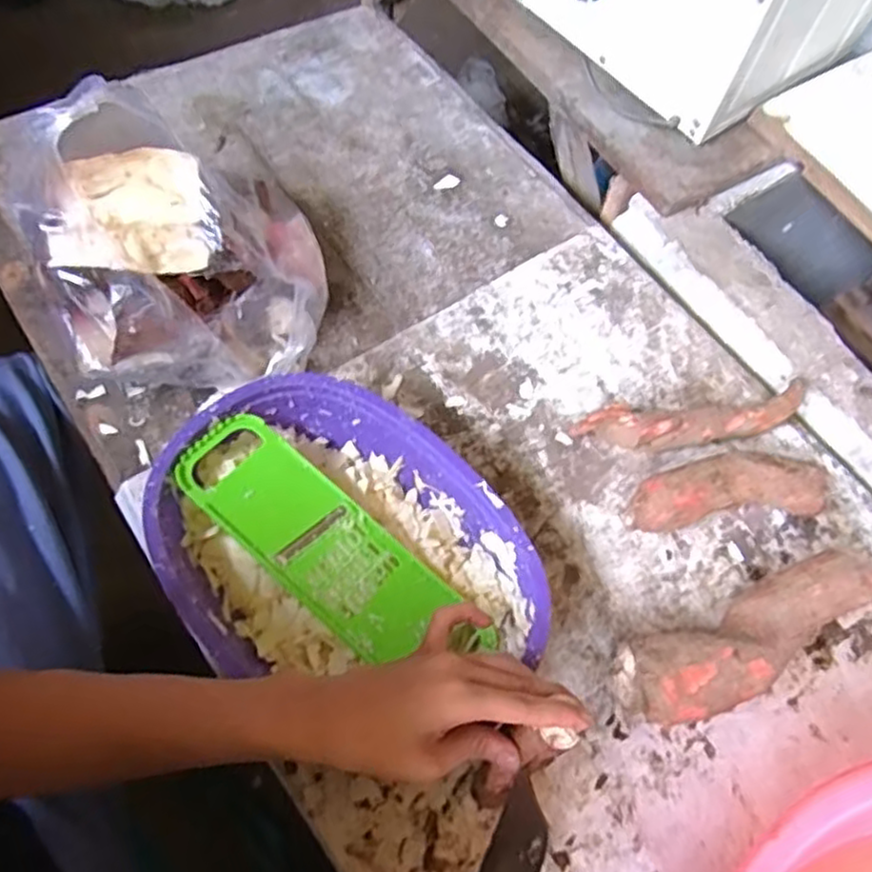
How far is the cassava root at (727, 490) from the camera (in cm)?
61.0
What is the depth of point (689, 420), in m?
0.62
